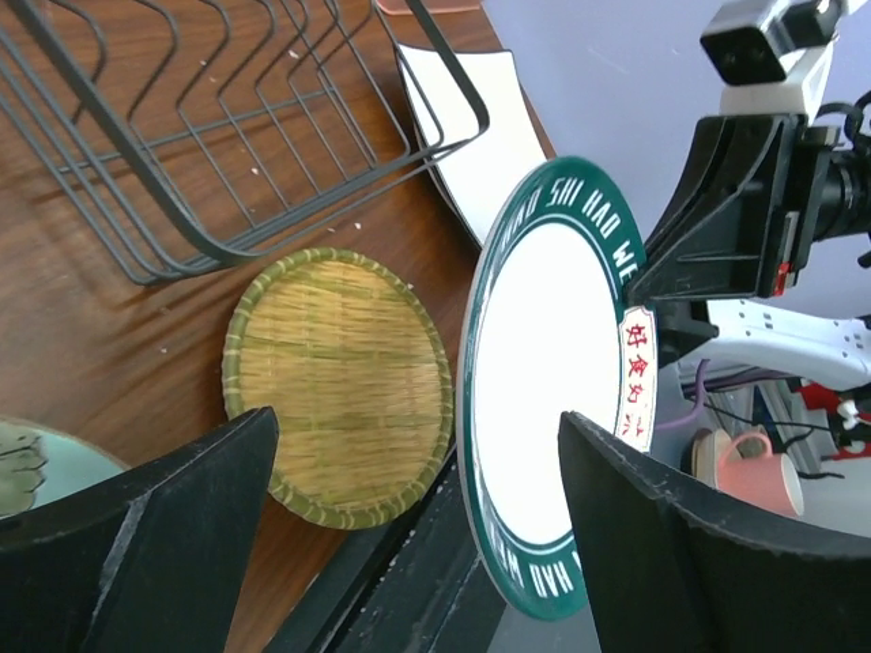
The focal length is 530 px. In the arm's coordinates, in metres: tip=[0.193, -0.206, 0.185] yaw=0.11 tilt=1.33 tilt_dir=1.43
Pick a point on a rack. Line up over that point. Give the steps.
Rack: at (249, 108)
Going straight down, the gripper lands at: (169, 474)
Error right in the image ~ 0.007 m
Error up in the image ~ 0.243 m
Image right, in the arm's axes = (cos(yaw), sin(yaw)) = (cos(0.11), sin(0.11)) = (0.994, 0.110)
Image up, in the arm's axes = (-sin(yaw), cos(yaw)) = (-0.110, 0.994)
Move = error right * image right + error up * image up = 0.007 * (0.994, 0.110) + 0.243 * (-0.110, 0.994) = (-0.020, 0.242) m
New position = tip + move = (0.193, -0.206) + (-0.020, 0.242) = (0.173, 0.036) m
Distance to move = sqrt((-0.020)**2 + 0.242**2) = 0.243 m
Lined up to begin with (within 0.02 m)? 0.243 >= 0.02, so no
